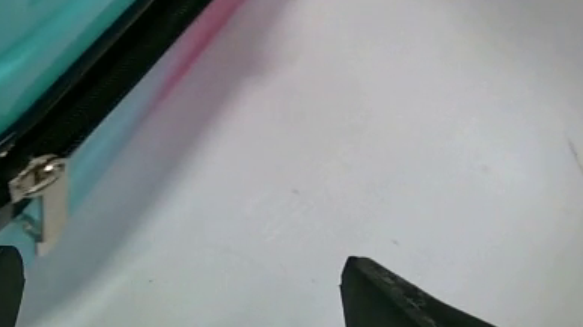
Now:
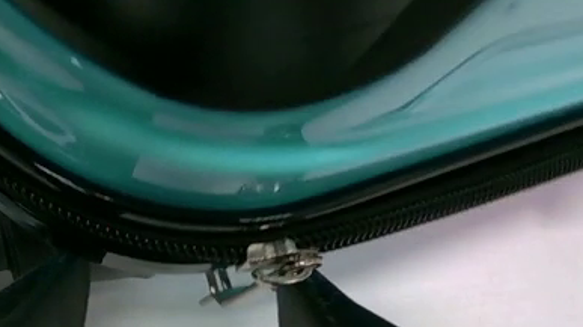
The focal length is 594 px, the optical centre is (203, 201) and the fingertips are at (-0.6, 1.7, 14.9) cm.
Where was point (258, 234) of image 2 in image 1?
[5, 163]
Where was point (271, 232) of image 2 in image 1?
[15, 156]
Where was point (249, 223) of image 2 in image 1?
out of view
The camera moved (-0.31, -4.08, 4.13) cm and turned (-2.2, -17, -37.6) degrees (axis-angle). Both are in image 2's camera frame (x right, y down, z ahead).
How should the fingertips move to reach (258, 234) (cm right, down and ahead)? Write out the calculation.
In image 1: (5, 163)
Lens distortion: small
Corrected for the turn = (5, 163) rotated by (2.2, 17, 37.6) degrees = (244, 89)
Parallax in y = 89 - 234 = -145 px
Pixels from centre = 89 - 201 = -112 px
Depth = (focal length * move down - pixels from centre * move ahead) / parallax = (594 * (-4.08) - (-112) * 4.13) / (-145) = (-2423.52 - (-462.56)) / (-145) = -1960.96 / (-145) = 13.5 cm
Right of the camera = (x - centre x) * depth / focal length = (258 - 203) * 13.5 / 594 = 1.2 cm
Down from the camera = (y - centre y) * depth / focal length = (234 - 201) * 13.5 / 594 = 0.8 cm
From the fingertips = (right, down, depth) - fingertips = (1.2, 0.8, 13.5) - (-0.6, 1.7, 14.9) = (1.8, -0.9, -1.4) cm
Between the fingers? maybe
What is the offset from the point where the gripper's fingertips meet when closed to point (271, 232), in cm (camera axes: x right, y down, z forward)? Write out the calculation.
In image 1: (15, 156)
Lens distortion: small
Corrected for the turn = (15, 156) rotated by (2.2, 17, 37.6) degrees = (255, 89)
Parallax in y = 89 - 232 = -143 px
Pixels from centre = 89 - 201 = -112 px
Depth = (focal length * move down - pixels from centre * move ahead) / parallax = (594 * (-4.08) - (-112) * 4.13) / (-143) = (-2423.52 - (-462.56)) / (-143) = -1960.96 / (-143) = 13.7 cm
Right of the camera = (x - centre x) * depth / focal length = (271 - 203) * 13.7 / 594 = 1.6 cm
Down from the camera = (y - centre y) * depth / focal length = (232 - 201) * 13.7 / 594 = 0.7 cm
From the fingertips = (right, down, depth) - fingertips = (1.6, 0.7, 13.7) - (-0.6, 1.7, 14.9) = (2.2, -1.0, -1.2) cm
Between the fingers? maybe
